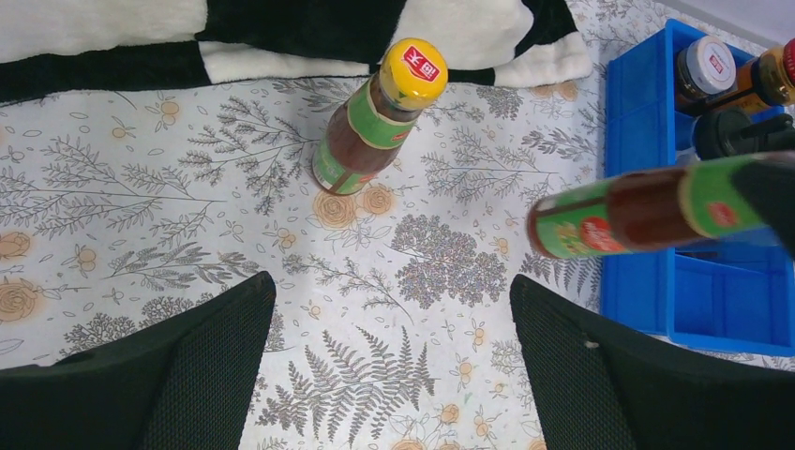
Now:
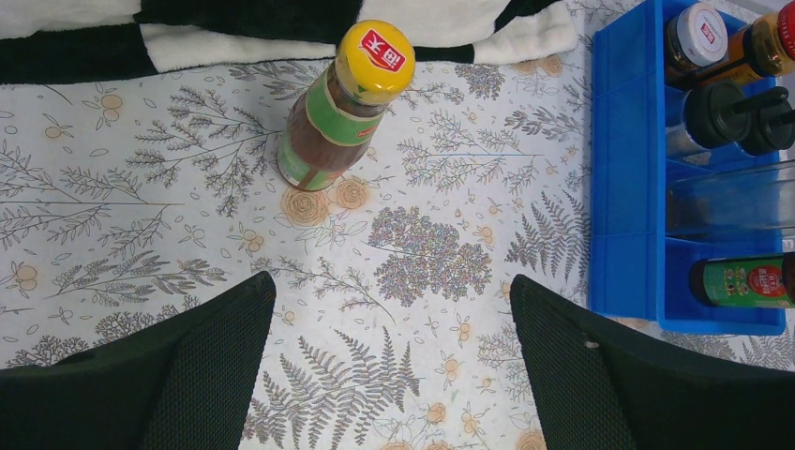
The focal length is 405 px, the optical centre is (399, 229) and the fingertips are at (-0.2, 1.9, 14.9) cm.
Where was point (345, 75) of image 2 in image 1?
[388, 83]
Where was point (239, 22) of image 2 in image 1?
[286, 42]
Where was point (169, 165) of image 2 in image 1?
[215, 166]
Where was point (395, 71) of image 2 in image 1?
[430, 81]
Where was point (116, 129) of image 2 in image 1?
[172, 132]
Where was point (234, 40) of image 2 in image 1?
[280, 57]
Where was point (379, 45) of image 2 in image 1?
[418, 59]
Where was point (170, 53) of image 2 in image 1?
[223, 67]
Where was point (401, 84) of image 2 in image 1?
[434, 93]
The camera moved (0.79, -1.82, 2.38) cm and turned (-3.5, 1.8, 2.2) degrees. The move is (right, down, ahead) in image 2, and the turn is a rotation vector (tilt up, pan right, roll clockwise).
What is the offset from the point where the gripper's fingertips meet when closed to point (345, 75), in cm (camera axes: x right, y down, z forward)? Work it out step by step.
In image 1: (388, 83)
Lens distortion: small
Corrected for the turn = (388, 83) rotated by (3.5, -1.8, -2.2) degrees = (369, 55)
Disparity in x = 369 − 345 = 24 px
Pixels from centre = 369 − 399 = -30 px
Depth = (focal length × move right − pixels from centre × move ahead) / disparity = (405 × 0.79 − (-30) × 2.38) / 24 = (319.95 − (-71.4)) / 24 = 391.35 / 24 = 16.3 cm
Right of the camera = (x − centre x) × depth / focal length = (345 − 399) × 16.3 / 405 = -2.2 cm
Down from the camera = (y − centre y) × depth / focal length = (75 − 229) × 16.3 / 405 = -6.2 cm
Offset = (right, down, depth) − fingertips = (-2.2, -6.2, 16.3) − (-0.2, 1.9, 14.9) = (-2.0, -8.1, 1.4) cm
Between the fingers? no
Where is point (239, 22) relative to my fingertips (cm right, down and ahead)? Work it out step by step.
In image 1: (286, 42)
Lens distortion: small
Corrected for the turn = (286, 42) rotated by (3.5, -1.8, -2.2) degrees = (261, 14)
Disparity in x = 261 − 239 = 22 px
Pixels from centre = 261 − 399 = -138 px
Depth = (focal length × move right − pixels from centre × move ahead) / disparity = (405 × 0.79 − (-138) × 2.38) / 22 = (319.95 − (-328.44)) / 22 = 648.39 / 22 = 29.5 cm
Right of the camera ≈ -11.8 cm
Down from the camera ≈ -15.3 cm
Offset = (right, down, depth) − fingertips = (-11.8, -15.3, 29.5) − (-0.2, 1.9, 14.9) = (-11.6, -17.2, 14.6) cm
Between the fingers? no
